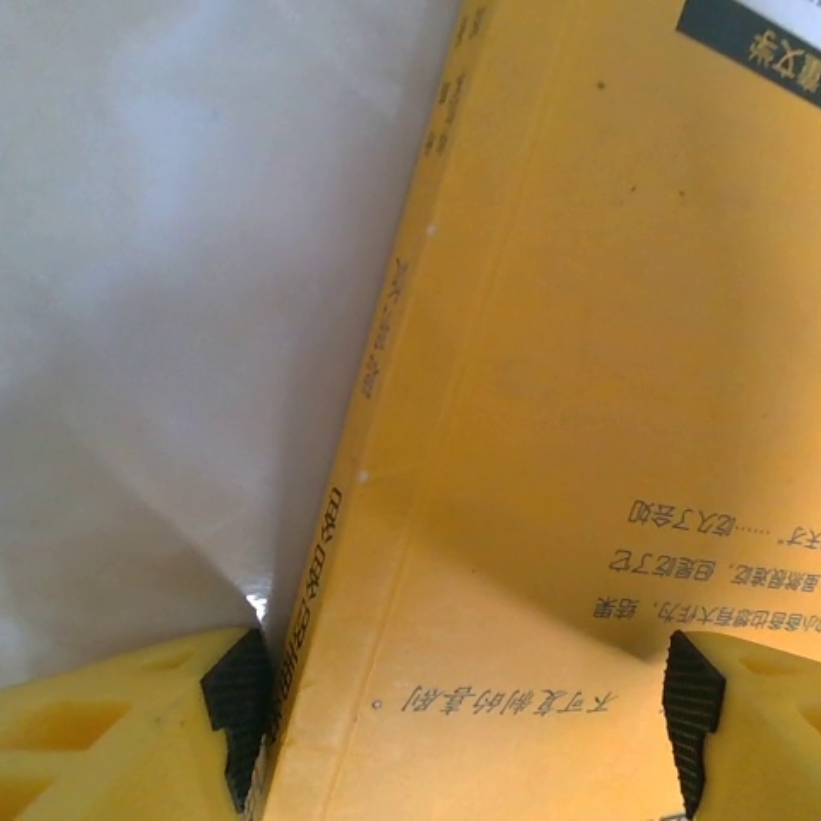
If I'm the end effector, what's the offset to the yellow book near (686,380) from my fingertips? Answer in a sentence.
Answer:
The move that takes the tool tip to the yellow book near (686,380), in its own frame, is 2.7 cm to the right, 4.0 cm up and 0.7 cm forward.
